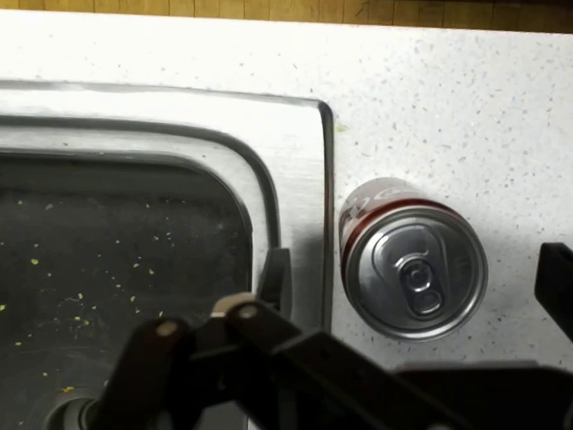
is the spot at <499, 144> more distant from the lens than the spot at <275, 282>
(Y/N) Y.
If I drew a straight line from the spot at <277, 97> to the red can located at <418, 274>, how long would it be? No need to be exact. 14 centimeters.
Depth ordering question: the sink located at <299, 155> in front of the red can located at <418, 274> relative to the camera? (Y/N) N.
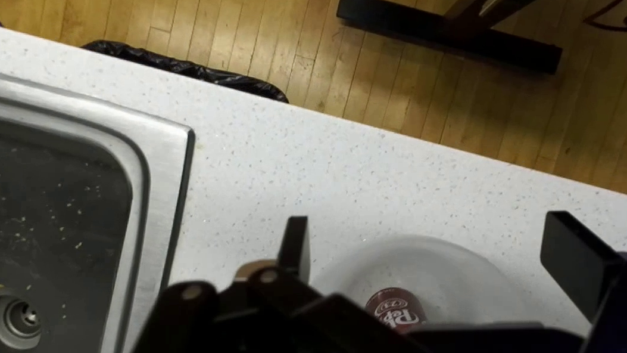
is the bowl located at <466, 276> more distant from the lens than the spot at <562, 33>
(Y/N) N.
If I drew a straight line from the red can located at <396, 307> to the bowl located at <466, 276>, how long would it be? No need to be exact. 8 centimeters.
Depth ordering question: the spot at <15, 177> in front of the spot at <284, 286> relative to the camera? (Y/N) N.
